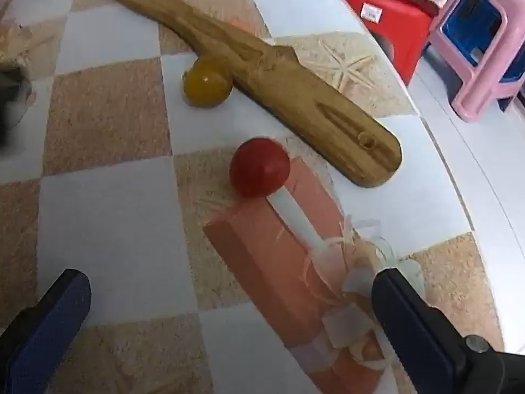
Sorting the red tomato @ (260, 162) and the yellow fruit @ (206, 81) by pixel row counted from the top, largest first, which ends up first in the list: the red tomato @ (260, 162) or the yellow fruit @ (206, 81)? The red tomato.
A curtain is lowered over the photo from its top edge. Which of the red tomato @ (260, 162) or the yellow fruit @ (206, 81) gets covered first? The yellow fruit.
